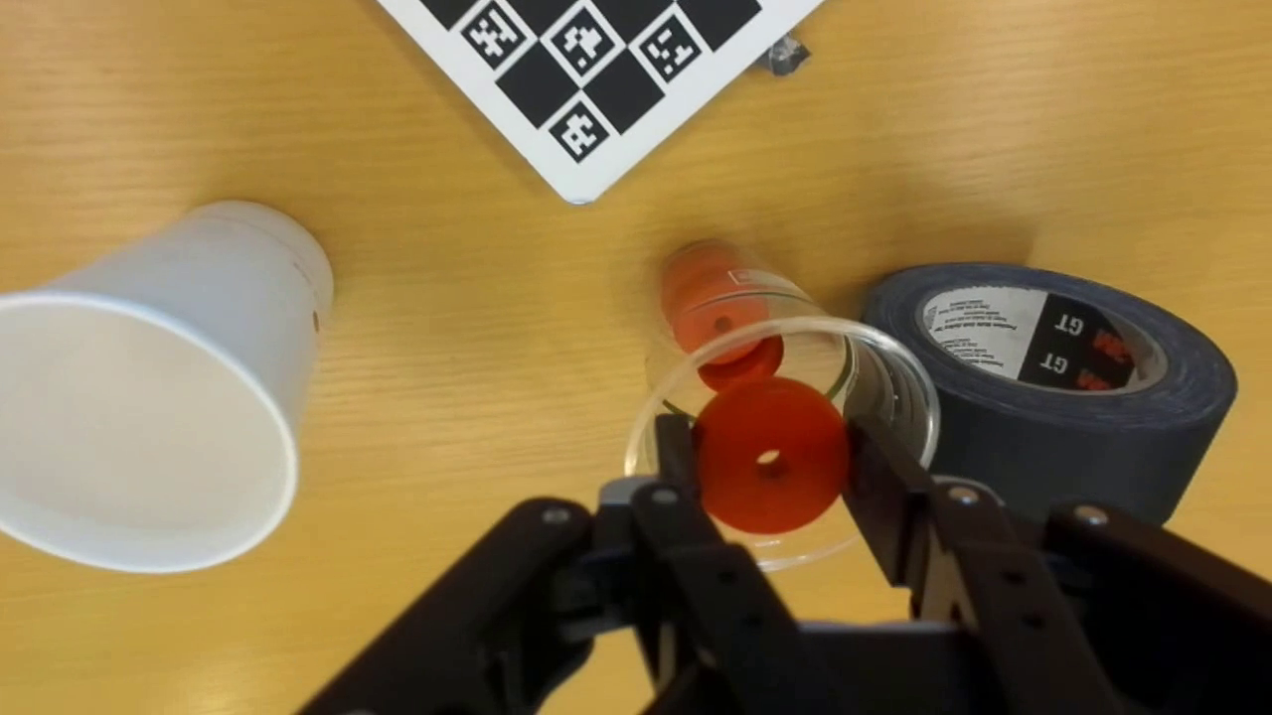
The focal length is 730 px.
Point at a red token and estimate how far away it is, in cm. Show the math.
Location: (770, 433)
Edges: (760, 380), (785, 532)
Size in pixels = sqrt((785 - 760)**2 + (532 - 380)**2) = 154 px
True size ~ 3.6 cm
Distance = focal length * true size / size in pixels = 730 * 3.6 / 154 = 17.1 cm
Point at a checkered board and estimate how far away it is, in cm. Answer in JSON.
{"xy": [589, 72], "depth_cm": 23.7}
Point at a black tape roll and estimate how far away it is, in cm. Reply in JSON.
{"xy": [1061, 433], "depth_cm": 21.7}
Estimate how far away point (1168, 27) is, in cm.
27.1
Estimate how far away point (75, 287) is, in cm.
17.1
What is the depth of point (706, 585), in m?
0.09
